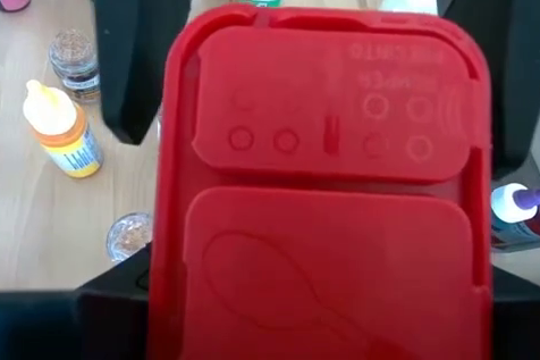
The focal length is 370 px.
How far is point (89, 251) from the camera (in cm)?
28.9
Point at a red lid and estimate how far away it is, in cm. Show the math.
Pixel: (321, 251)
Endpoints: (159, 183), (489, 183)
Apparent size = 489 - 159 = 330 px
Physical size: about 4.7 cm
Depth = focal length * physical size / apparent size = 370 * 4.7 / 330 = 5.3 cm
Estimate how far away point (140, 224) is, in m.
0.250
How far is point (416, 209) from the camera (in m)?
0.049
